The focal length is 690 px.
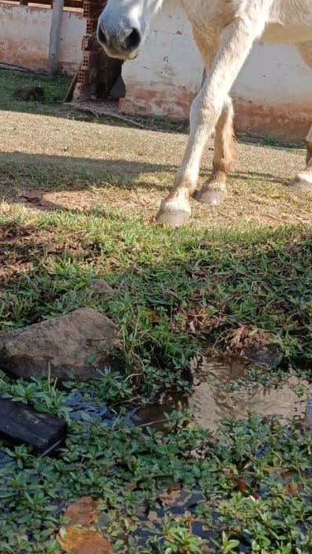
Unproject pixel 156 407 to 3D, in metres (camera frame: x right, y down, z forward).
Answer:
(0.00, 0.49, 2.70)

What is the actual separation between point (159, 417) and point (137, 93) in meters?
9.38

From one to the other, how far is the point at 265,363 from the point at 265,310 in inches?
12.6

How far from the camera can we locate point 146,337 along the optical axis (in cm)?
303

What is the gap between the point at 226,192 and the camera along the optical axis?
18.0 ft

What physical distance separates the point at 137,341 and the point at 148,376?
6.8 inches

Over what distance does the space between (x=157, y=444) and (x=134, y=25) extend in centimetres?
216

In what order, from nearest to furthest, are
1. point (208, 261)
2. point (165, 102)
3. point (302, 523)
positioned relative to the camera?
point (302, 523) < point (208, 261) < point (165, 102)

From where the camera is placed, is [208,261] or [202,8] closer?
[208,261]

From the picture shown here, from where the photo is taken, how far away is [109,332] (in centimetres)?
297

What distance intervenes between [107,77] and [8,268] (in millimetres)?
9943

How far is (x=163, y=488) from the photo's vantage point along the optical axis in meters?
2.20

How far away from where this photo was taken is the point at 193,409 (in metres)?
2.71

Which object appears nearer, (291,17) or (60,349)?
(60,349)

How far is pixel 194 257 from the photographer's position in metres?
3.80

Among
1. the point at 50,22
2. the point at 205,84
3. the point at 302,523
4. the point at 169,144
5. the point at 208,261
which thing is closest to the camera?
the point at 302,523

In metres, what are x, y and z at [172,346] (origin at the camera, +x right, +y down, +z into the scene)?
(0.07, 0.29, 3.03)

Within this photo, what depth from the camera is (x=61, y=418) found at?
245 centimetres

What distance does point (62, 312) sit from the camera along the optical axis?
3192 mm

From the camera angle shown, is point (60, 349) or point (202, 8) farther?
point (202, 8)

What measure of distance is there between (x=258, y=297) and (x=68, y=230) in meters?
1.28

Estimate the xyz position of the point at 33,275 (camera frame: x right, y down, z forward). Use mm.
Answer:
(-625, -13, 3559)

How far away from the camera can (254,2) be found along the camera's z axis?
453 cm
